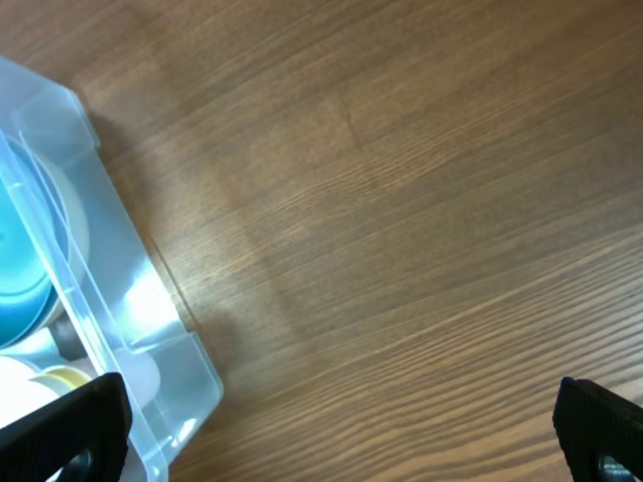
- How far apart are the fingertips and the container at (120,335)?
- 29 cm
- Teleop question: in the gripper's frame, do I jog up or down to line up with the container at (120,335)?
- down
